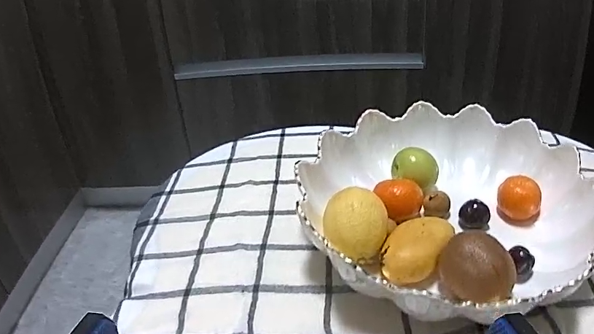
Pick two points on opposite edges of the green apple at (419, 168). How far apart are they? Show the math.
Physical span ≈ 4.8 cm
Edges: (394, 156), (437, 177)
Apparent span = √((437 - 394)² + (177 - 156)²) = 48 px
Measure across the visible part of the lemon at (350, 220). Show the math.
Physical span ≈ 5.5 cm
Edges: (324, 208), (386, 237)
Apparent span = √((386 - 324)² + (237 - 208)²) = 68 px
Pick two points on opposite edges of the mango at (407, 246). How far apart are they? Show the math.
Physical span ≈ 4.6 cm
Edges: (387, 236), (438, 261)
Apparent span = √((438 - 387)² + (261 - 236)²) = 57 px
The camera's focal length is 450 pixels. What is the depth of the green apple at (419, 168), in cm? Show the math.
Distance = focal length · physical span / apparent span = 450 · 4.8 / 48 = 45.0 cm
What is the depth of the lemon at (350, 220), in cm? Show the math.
Distance = focal length · physical span / apparent span = 450 · 5.5 / 68 = 36.4 cm
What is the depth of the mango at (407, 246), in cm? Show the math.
Distance = focal length · physical span / apparent span = 450 · 4.6 / 57 = 36.3 cm
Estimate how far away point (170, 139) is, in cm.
113.6
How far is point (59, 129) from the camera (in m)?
1.13
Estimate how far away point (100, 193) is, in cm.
126.0
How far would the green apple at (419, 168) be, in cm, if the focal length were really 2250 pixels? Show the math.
Distance = focal length · physical span / apparent span = 2250 · 4.8 / 48 = 225.0 cm
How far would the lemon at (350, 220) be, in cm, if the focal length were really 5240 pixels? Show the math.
Distance = focal length · physical span / apparent span = 5240 · 5.5 / 68 = 423.8 cm
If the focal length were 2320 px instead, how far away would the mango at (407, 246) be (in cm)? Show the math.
Distance = focal length · physical span / apparent span = 2320 · 4.6 / 57 = 187.2 cm
